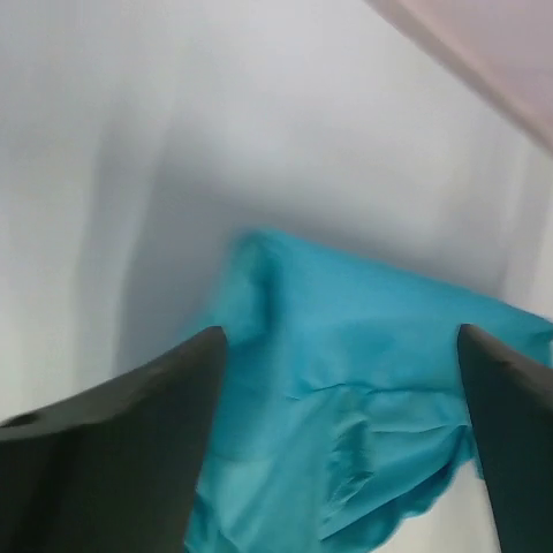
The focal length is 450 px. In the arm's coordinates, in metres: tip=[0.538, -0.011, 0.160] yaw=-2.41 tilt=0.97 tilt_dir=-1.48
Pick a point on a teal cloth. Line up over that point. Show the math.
Teal cloth: pixel (339, 438)
Spot straight below the gripper: (173, 281)
Gap right in the picture ≈ 0.110 m
Gap up in the picture ≈ -0.130 m
Picture right, in the arm's axes = (cos(yaw), sin(yaw)) = (cos(-2.41), sin(-2.41)) = (-0.744, -0.668)
Picture up, in the arm's axes = (-sin(yaw), cos(yaw)) = (0.668, -0.744)
Move = gap right × picture right + gap up × picture up = 0.110 × (-0.744, -0.668) + (-0.130) × (0.668, -0.744) = (-0.169, 0.023) m
Target = tip + move = (0.538, -0.011) + (-0.169, 0.023) = (0.369, 0.012) m
Length of the move = √((-0.169)² + 0.023²) = 0.171 m
Lined up to begin with (within 0.02 m)? 0.171 ≥ 0.02, so no
